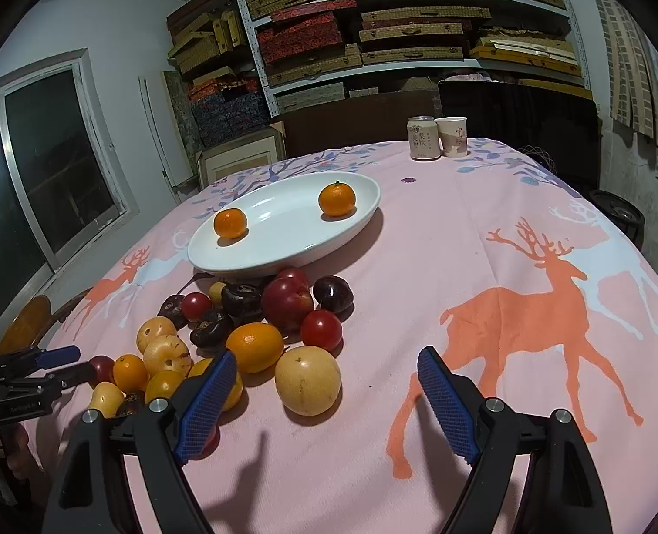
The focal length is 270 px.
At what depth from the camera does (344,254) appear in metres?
0.278

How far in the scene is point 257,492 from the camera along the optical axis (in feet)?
0.336

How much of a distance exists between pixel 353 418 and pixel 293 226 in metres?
0.259

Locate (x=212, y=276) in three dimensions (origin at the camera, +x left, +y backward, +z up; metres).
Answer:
(0.142, -0.306, -0.011)

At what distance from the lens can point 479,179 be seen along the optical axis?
36.6 cm

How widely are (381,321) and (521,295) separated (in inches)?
4.56

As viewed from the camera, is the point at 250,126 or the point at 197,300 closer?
the point at 197,300

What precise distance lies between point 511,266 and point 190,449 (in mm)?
246

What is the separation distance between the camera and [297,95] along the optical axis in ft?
4.233

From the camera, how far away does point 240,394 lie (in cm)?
15.6

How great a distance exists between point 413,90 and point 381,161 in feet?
3.110

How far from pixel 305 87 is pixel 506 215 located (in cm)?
142.0

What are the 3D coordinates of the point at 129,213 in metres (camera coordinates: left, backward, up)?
(1.136, -1.201, 0.319)

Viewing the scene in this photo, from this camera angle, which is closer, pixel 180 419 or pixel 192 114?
pixel 180 419

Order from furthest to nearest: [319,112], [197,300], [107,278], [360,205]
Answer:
[319,112]
[107,278]
[360,205]
[197,300]

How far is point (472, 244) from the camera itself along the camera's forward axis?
9.26 inches

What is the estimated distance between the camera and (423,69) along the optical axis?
1.078 m

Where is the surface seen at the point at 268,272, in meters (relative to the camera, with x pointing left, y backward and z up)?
(0.056, -0.241, -0.005)

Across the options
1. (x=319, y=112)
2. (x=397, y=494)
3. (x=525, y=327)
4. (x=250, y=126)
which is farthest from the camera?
(x=250, y=126)

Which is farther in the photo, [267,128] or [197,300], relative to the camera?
[267,128]

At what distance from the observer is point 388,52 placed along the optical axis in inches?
40.03

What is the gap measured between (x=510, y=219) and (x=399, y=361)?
216mm

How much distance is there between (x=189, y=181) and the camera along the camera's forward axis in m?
1.563
